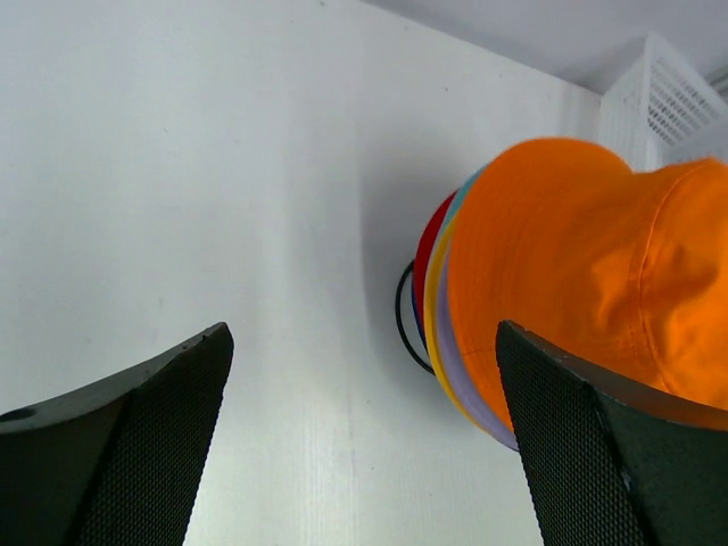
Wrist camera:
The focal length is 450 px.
Taking the orange hat at x=592, y=274 as the closer one, how much farther is pixel x=449, y=523? Tell me briefly.
Answer: Estimated 178 mm.
What distance separates pixel x=570, y=324 from the camera? Answer in a sentence.
Answer: The camera is 241 mm from pixel x=570, y=324.
Is pixel x=490, y=445 further back in the scene than pixel x=189, y=165? (yes/no)
Answer: yes
Identify the one closer to the camera: pixel x=88, y=68 or pixel x=476, y=356. Tell me briefly.
Answer: Pixel x=476, y=356, it seems.
how far is it pixel x=476, y=356 to the orange hat at x=592, y=274
Tell me briefly.
Answer: Approximately 91 mm.
How far is pixel x=648, y=32 from where the picture was taken? Answer in a sentence.
Answer: It's 630 mm away.
